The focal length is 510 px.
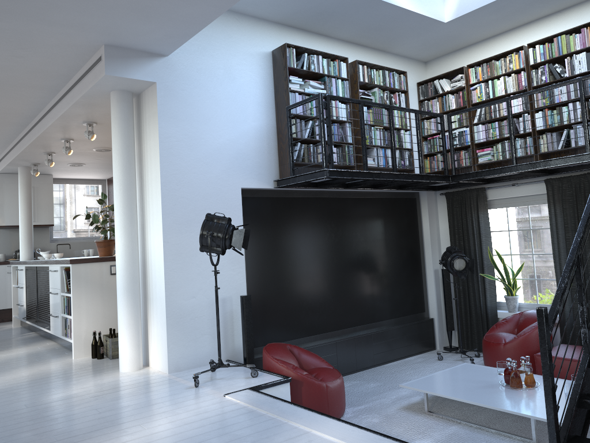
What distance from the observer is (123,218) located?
17.9 feet

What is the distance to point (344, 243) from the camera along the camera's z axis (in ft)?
22.8

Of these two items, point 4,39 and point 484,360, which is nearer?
point 4,39

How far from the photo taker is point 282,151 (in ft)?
20.3

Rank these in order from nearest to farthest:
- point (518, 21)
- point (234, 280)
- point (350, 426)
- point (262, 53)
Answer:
1. point (350, 426)
2. point (234, 280)
3. point (262, 53)
4. point (518, 21)

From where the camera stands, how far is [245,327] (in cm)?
549

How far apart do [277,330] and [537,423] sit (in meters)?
2.88

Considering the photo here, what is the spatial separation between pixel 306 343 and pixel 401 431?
6.39ft

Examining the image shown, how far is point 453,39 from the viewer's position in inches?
290

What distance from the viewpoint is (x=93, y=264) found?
21.0ft

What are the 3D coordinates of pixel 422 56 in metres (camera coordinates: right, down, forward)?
(2.00, -2.26, 8.01)

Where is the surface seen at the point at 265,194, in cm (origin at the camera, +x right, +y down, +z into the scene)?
(-35, -8, 622)

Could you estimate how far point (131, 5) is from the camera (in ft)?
14.1

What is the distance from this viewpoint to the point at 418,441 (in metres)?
4.38

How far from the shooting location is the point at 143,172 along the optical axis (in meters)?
5.66

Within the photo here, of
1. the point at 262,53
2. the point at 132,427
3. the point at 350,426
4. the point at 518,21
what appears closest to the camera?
the point at 350,426

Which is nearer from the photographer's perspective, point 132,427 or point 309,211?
point 132,427

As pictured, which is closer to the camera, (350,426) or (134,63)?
(350,426)

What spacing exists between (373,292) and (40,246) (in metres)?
7.73

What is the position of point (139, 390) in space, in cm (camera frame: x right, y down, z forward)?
(-141, 170, 460)

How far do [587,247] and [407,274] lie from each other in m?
2.43

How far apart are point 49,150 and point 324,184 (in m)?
4.94

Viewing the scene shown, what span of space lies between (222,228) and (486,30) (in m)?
4.84
